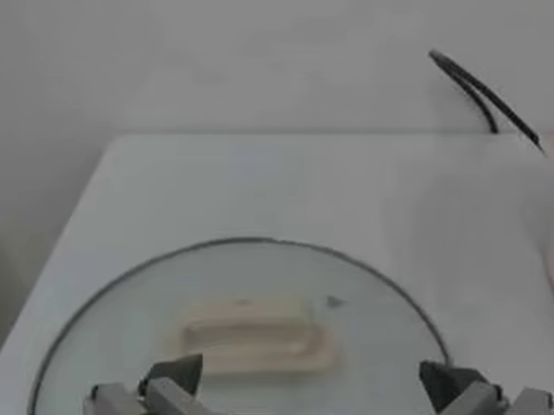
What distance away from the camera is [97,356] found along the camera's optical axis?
1.152ft

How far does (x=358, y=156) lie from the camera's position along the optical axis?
1.922 feet

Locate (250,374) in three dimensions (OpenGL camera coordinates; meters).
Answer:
(-0.017, -0.109, -0.343)

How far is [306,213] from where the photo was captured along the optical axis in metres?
0.50

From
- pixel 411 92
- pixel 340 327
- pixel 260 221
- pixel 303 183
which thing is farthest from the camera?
pixel 411 92

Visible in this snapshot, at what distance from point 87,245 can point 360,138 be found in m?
0.32

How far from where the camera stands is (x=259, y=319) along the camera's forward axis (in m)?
0.32

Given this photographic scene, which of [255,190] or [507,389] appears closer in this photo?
[507,389]

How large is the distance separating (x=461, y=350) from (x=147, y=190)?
319 millimetres

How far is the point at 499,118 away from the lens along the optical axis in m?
0.63

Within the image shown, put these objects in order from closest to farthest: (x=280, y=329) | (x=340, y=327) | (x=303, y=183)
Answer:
(x=280, y=329) → (x=340, y=327) → (x=303, y=183)

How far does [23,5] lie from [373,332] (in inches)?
17.38

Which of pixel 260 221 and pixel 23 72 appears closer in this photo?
pixel 260 221

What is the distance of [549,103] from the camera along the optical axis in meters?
0.61

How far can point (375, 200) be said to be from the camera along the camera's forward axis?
0.52 m

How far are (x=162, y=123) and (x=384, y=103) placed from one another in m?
0.25

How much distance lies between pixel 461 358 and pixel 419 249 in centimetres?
11.9

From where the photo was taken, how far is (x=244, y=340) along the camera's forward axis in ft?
1.07

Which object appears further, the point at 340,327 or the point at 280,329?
the point at 340,327

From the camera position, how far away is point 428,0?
1.794 feet

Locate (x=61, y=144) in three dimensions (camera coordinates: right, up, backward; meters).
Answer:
(-0.238, 0.069, -0.602)

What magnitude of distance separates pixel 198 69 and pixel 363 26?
0.571ft

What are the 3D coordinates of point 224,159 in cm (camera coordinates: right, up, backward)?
(-5.5, 5.0, -57.2)
